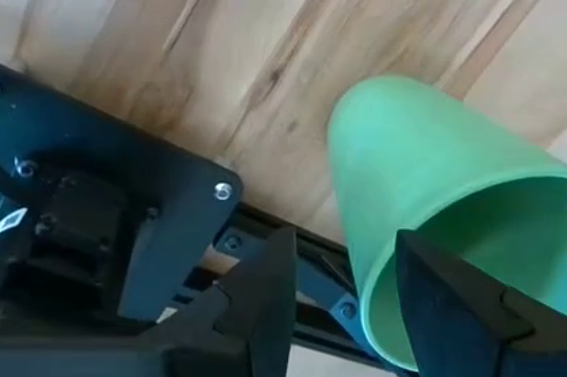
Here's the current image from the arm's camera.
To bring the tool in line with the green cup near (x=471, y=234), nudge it right.
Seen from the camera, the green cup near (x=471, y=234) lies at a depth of 170 mm.
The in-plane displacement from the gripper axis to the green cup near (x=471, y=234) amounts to 51 mm to the right and 23 mm down.
